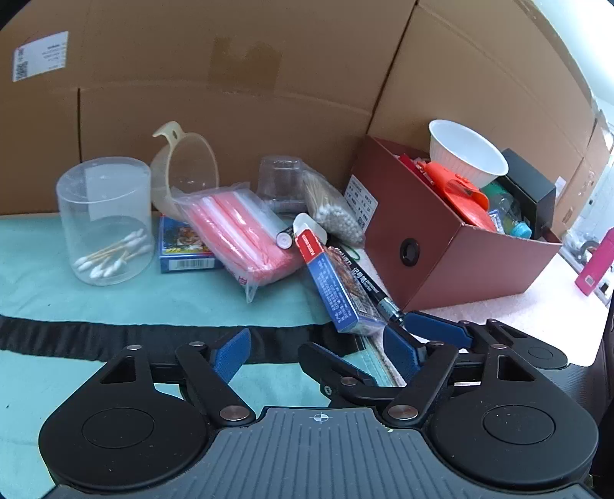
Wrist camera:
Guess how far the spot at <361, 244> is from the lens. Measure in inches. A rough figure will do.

13 in or so.

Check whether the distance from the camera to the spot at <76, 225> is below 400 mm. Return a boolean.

True

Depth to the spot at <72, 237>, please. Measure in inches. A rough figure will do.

Maybe 7 in.

